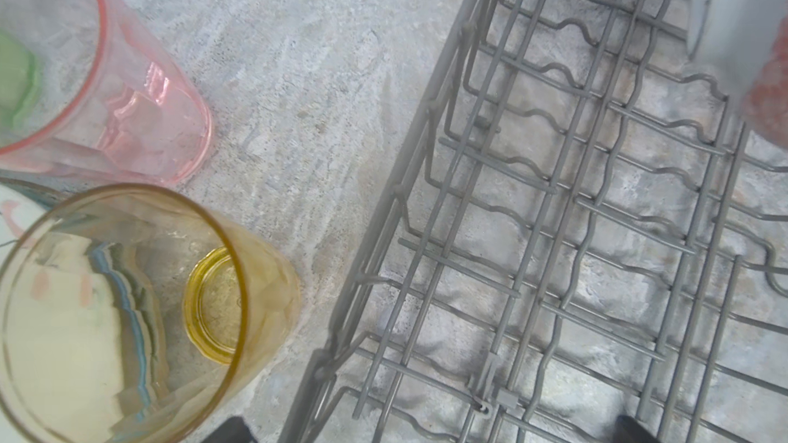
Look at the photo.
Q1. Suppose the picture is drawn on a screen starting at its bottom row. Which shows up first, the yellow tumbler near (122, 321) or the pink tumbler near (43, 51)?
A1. the yellow tumbler

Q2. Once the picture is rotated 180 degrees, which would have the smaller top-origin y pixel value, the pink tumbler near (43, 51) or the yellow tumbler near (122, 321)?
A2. the yellow tumbler

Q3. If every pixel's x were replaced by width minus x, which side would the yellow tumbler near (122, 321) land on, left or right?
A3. right

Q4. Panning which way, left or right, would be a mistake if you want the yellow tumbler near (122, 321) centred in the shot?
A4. right

